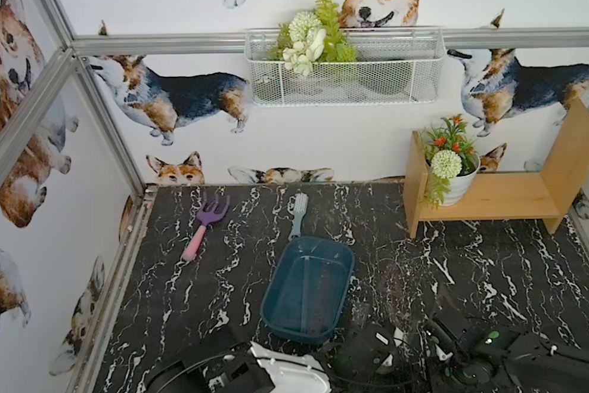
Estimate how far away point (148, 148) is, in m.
1.175
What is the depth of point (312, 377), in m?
0.623
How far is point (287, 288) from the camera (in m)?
1.014
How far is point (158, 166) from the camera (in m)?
1.226
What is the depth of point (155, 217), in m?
1.177
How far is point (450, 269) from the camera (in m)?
1.062
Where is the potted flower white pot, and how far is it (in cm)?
(452, 157), 96.1 cm
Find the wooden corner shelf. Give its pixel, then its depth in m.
(577, 144), 0.958 m
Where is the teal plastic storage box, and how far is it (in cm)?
(308, 285), 102.9 cm
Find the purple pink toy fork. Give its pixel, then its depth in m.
(207, 216), 1.175 m
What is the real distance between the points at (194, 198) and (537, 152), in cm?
94.9
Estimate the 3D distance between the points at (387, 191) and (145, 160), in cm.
66.2
